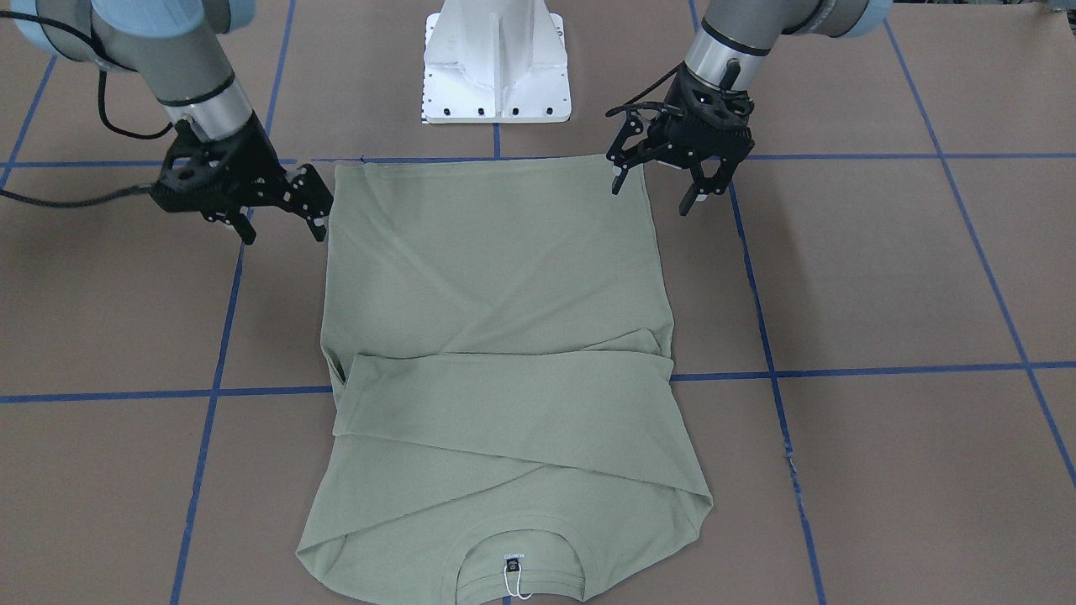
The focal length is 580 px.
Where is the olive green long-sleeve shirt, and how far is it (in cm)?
(508, 425), 80.0 cm
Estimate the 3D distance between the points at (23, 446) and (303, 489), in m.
0.374
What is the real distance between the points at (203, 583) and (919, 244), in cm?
116.3
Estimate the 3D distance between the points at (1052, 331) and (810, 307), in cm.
38.4
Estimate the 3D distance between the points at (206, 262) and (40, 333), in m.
0.238
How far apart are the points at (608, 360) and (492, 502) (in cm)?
25.0
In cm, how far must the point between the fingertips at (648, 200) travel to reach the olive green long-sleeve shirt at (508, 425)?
35.5
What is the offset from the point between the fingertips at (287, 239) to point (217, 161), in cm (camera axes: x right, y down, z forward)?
0.0, -5.7, -15.9
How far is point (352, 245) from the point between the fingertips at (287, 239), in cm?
18.5
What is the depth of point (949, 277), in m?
0.935
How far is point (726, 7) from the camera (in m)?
0.545
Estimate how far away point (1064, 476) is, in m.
0.812
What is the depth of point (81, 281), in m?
0.870
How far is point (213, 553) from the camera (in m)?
0.724
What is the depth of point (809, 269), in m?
0.934
